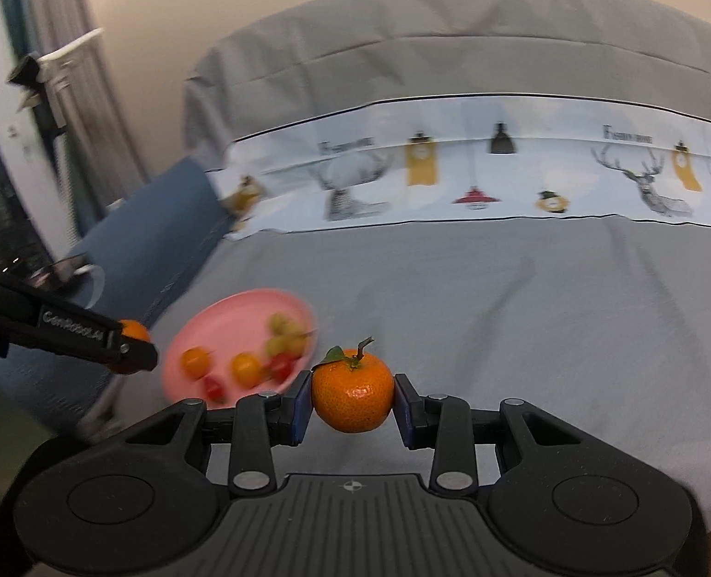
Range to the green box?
I can't tell, because I don't see any green box.
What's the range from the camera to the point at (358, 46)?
It's 54.8 cm away.
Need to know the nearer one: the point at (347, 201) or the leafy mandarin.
That would be the leafy mandarin.
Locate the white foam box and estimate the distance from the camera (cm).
This image doesn't seem to have a white foam box in it.
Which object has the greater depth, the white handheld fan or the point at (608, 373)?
I don't see the white handheld fan anywhere in the frame.
